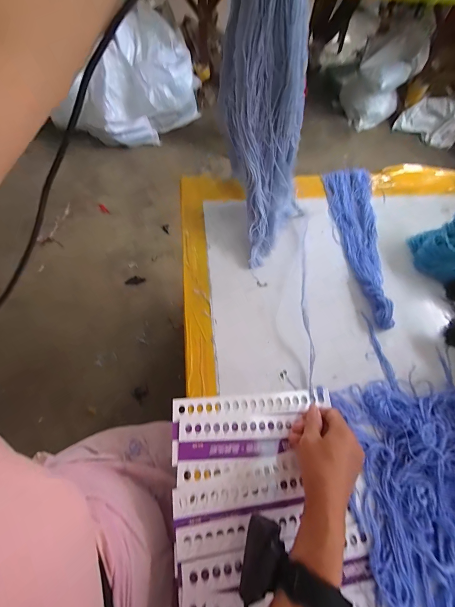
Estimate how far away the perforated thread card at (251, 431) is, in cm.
39.4
